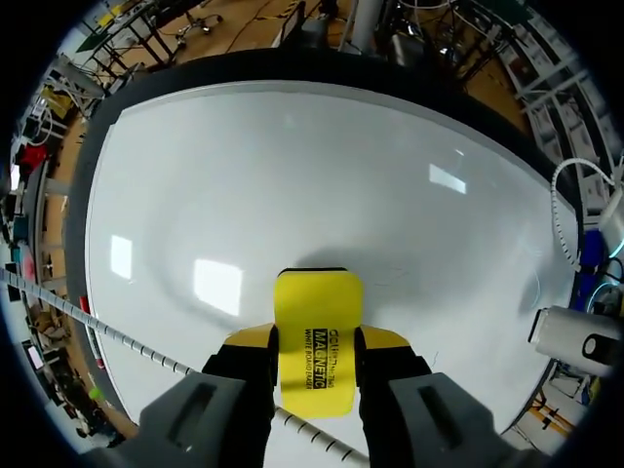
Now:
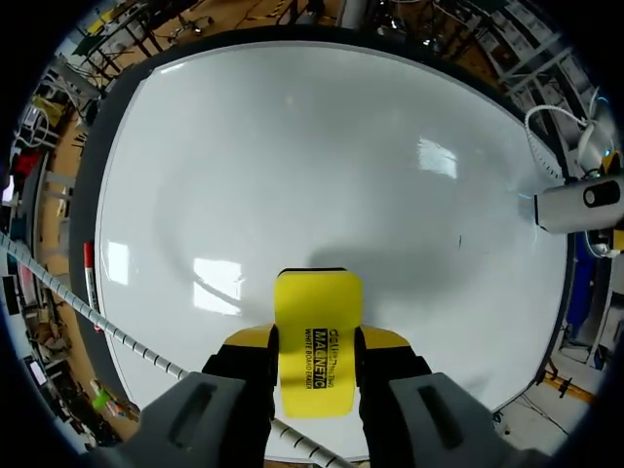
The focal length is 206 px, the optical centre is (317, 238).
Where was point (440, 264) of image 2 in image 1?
hidden
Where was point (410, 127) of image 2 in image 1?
[408, 237]
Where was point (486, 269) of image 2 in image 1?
[458, 377]
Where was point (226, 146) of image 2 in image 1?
[184, 257]
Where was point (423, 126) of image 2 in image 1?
[426, 232]
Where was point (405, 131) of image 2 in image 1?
[398, 245]
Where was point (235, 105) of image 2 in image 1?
[189, 198]
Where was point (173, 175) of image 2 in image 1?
[141, 274]
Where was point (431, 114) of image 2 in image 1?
[442, 209]
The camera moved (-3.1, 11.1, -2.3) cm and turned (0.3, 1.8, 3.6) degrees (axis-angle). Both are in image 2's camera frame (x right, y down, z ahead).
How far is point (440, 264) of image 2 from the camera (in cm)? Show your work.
In image 1: hidden, so can't triangulate
Depth ≈ 17.3 cm
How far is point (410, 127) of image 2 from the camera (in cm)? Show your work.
In image 1: (408, 237)
Lens distortion: too large to triangulate
Depth ≈ 17.4 cm
